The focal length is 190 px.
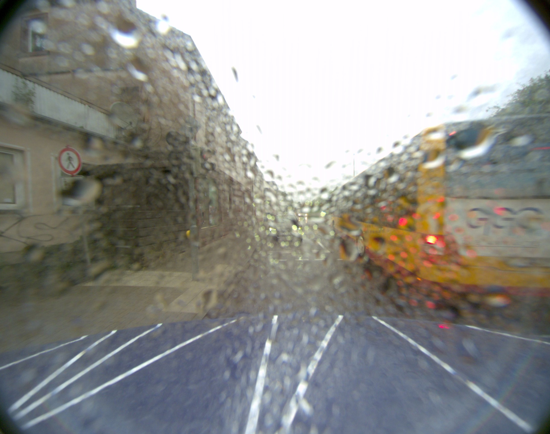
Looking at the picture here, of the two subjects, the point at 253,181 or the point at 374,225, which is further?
the point at 253,181

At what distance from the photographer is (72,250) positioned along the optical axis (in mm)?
5000

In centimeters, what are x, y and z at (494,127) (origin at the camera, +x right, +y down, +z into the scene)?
(238, -99, 210)

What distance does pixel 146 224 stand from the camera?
5477 millimetres

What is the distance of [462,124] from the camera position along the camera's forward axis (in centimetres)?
216

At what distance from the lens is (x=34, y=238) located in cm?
455

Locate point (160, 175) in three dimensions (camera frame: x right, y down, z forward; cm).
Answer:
(-421, -157, 704)

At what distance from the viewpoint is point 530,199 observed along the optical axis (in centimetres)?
206

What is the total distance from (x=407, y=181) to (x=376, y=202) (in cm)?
165

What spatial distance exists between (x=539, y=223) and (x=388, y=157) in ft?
7.38

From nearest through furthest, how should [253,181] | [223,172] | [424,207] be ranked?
1. [424,207]
2. [223,172]
3. [253,181]

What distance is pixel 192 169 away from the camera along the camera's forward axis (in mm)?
4221

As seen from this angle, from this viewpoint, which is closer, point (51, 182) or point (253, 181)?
point (51, 182)

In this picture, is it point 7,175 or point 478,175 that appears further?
point 7,175

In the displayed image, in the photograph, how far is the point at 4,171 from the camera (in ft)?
13.9

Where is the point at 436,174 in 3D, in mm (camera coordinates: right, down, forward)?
(1891, -523, 2280)

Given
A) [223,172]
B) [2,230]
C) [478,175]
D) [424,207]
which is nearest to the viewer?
[478,175]

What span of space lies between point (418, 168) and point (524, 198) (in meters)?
1.10

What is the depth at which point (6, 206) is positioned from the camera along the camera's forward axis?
422 centimetres

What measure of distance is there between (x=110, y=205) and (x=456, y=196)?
8.32 meters

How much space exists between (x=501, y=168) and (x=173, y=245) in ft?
24.1

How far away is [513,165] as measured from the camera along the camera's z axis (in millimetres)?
2075

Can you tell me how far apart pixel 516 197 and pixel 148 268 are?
710 centimetres
